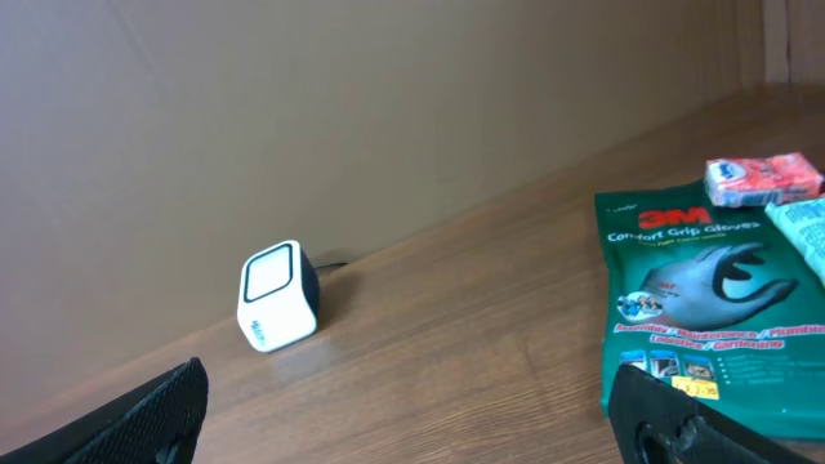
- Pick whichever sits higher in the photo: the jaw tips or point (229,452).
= the jaw tips
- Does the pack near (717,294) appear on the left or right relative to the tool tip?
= right
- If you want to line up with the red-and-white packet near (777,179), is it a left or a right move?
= right
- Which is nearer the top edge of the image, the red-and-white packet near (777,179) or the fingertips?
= the red-and-white packet near (777,179)
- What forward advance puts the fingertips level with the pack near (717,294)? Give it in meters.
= 0.183
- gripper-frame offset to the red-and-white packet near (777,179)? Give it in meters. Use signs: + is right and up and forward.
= (0.318, -0.037, 0.275)
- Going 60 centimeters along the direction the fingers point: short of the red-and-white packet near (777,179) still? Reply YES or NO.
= NO
